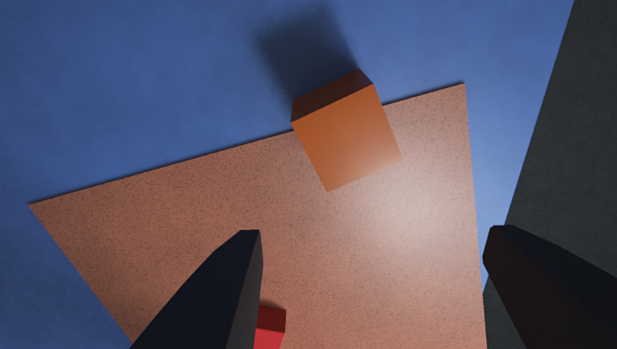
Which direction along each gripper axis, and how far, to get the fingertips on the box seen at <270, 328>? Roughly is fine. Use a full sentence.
To land the fingertips on the box seen at <270, 328>, translate the gripper 62 mm to the left, 214 mm down and 135 mm forward.
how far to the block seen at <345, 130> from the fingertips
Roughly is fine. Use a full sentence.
The gap between the jaw tips and the block seen at <345, 130> is about 111 mm.
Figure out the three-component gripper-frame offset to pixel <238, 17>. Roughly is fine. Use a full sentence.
Measured from the fingertips in the gripper frame, pixel <238, 17> lies 74 mm to the left, 67 mm up and 171 mm forward.
